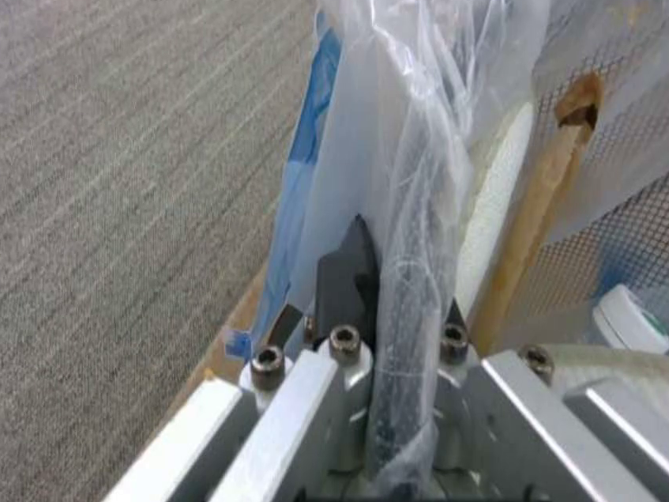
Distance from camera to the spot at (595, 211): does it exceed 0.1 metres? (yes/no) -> Yes.
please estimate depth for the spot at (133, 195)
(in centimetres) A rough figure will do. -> Approximately 60 centimetres.
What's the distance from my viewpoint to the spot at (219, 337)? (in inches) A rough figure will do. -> Approximately 20 inches.
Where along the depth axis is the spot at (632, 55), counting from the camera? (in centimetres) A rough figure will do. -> Approximately 16 centimetres.
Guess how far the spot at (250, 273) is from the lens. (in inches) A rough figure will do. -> Approximately 23 inches.
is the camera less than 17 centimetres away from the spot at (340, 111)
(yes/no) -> Yes.
